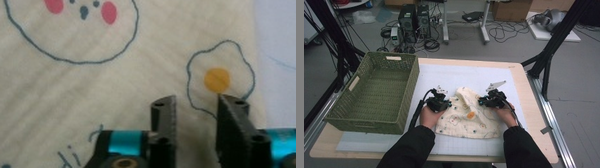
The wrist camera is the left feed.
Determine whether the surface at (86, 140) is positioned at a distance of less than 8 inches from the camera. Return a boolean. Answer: True
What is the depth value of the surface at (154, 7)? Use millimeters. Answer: Approximately 136 millimeters.
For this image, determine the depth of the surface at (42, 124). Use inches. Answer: Approximately 4.2 inches.
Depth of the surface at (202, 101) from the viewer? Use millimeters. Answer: Approximately 105 millimeters.
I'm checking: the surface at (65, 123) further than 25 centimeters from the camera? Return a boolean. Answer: False
